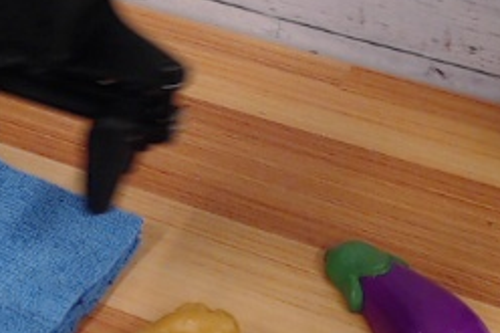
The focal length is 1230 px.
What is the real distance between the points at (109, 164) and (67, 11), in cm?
6.1
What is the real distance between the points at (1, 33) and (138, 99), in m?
0.049
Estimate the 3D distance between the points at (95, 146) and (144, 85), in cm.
2.7
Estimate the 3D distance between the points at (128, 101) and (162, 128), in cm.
1.7
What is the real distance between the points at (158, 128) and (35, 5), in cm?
6.1
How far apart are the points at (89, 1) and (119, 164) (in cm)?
5.5
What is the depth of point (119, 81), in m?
0.395
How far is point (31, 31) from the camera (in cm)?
38.2
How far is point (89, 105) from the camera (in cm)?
40.8
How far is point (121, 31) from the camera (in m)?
0.394
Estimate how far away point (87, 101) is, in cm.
40.6
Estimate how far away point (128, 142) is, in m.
0.401
